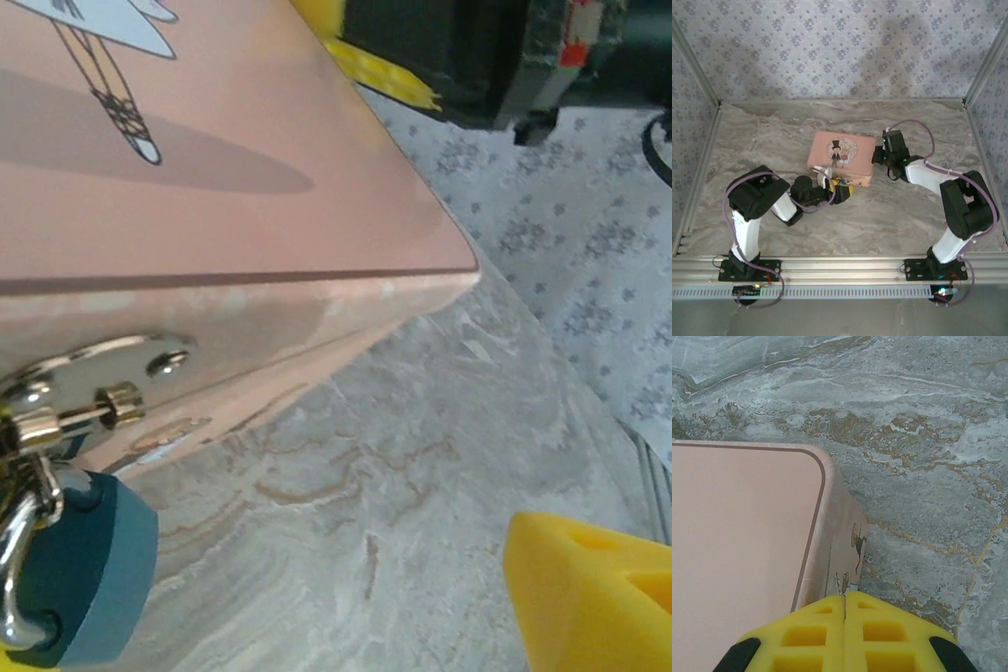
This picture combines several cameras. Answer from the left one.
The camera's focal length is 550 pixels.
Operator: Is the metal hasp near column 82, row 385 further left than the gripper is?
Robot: Yes.
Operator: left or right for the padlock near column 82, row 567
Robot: Left.
